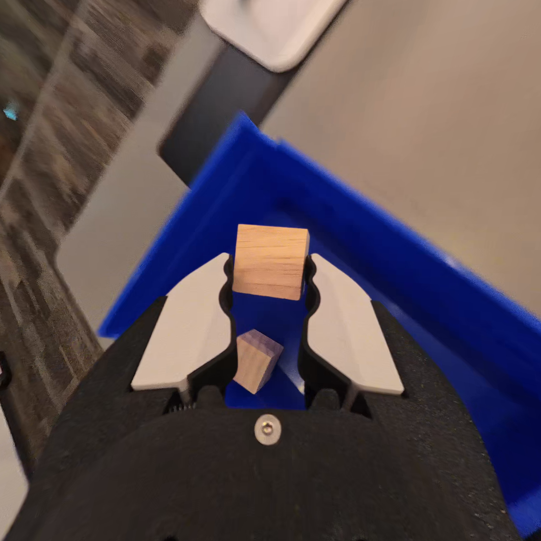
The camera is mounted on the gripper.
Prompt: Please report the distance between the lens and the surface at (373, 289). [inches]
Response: 8.3 inches

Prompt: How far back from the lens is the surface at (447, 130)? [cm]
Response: 19.4 centimeters

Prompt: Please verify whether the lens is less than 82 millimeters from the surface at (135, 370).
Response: Yes

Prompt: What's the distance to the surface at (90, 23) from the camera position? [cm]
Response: 158.2 centimeters

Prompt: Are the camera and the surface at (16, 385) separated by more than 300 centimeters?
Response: No

